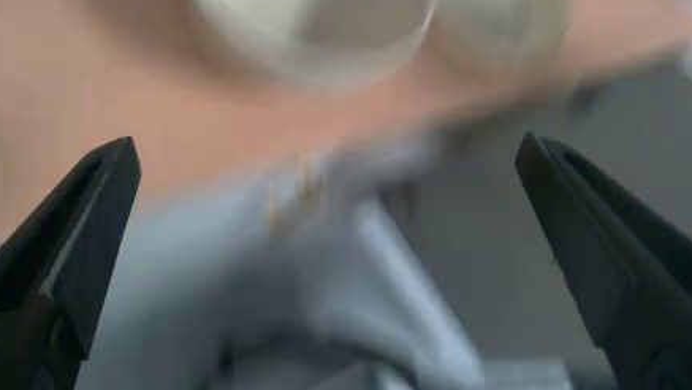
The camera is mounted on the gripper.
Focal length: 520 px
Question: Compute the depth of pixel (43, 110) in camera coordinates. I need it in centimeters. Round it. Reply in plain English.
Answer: The distance from the camera to pixel (43, 110) is 24 cm.

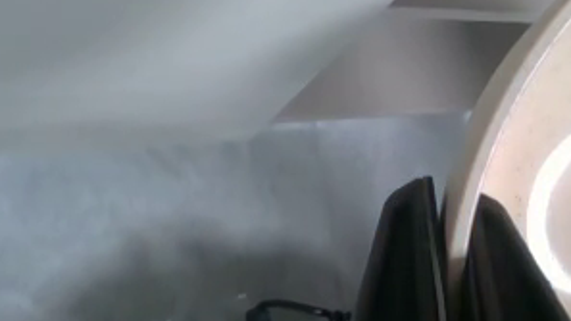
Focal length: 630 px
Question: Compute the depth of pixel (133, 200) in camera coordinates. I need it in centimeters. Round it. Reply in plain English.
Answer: The distance from the camera to pixel (133, 200) is 76 cm.

